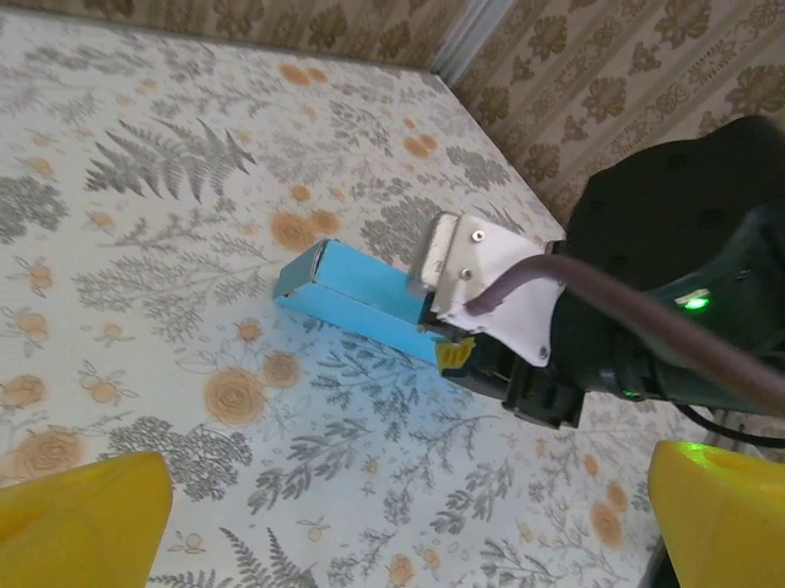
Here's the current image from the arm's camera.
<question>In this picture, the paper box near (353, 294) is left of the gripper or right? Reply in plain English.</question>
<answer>To line up with the paper box near (353, 294), the gripper must shift left.</answer>
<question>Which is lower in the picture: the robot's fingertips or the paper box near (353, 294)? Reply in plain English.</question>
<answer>In the picture, the robot's fingertips appear lower than the paper box near (353, 294).</answer>
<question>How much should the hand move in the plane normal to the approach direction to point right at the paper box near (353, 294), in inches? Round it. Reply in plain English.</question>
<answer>To center the paper box near (353, 294) on the tool axis, the gripper moves 1 inch to the left and 3 inches down.</answer>
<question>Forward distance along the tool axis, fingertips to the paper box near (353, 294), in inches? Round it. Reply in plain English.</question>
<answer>In the gripper's forward direction, the gap from the tips to the paper box near (353, 294) measures 9 inches.</answer>
